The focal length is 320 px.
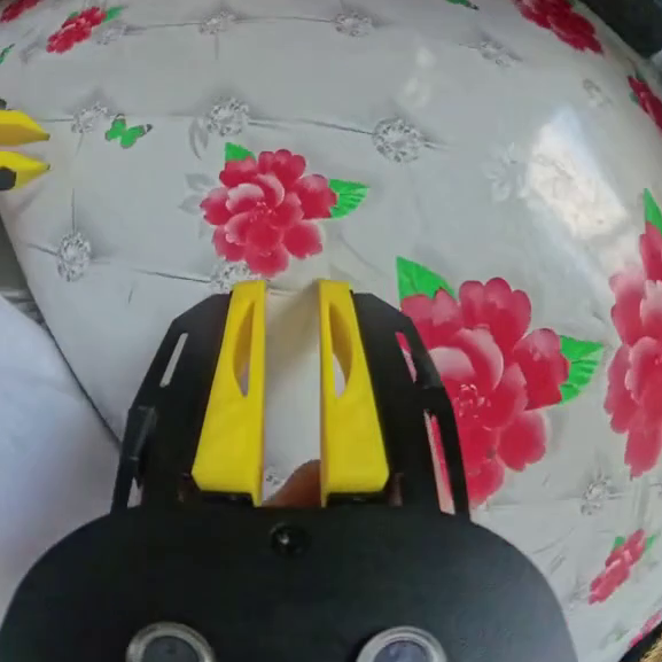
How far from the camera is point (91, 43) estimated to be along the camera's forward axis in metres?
0.19

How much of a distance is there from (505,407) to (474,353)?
0.04m

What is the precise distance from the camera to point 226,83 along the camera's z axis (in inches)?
7.84

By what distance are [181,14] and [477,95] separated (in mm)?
297

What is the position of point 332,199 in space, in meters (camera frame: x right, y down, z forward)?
(0.003, -0.084, 0.198)

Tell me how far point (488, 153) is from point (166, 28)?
0.32 metres

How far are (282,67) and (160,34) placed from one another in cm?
14.5

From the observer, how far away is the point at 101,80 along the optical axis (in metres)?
0.19

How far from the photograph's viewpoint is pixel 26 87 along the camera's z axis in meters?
0.18

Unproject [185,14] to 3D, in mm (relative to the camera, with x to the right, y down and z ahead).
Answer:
(-131, -314, 198)

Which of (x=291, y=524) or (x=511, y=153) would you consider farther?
(x=511, y=153)

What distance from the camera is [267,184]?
19.6 cm

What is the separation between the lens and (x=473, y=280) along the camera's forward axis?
0.20 metres

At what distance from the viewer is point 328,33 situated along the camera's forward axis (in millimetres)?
206

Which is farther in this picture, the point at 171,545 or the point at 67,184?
the point at 67,184

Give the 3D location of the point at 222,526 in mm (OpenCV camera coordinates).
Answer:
(-17, 34, 49)

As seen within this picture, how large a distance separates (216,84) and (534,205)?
263 mm

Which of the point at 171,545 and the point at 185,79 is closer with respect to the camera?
the point at 171,545

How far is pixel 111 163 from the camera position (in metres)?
0.19

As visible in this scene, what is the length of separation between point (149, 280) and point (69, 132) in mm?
181

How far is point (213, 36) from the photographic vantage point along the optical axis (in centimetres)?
19.9
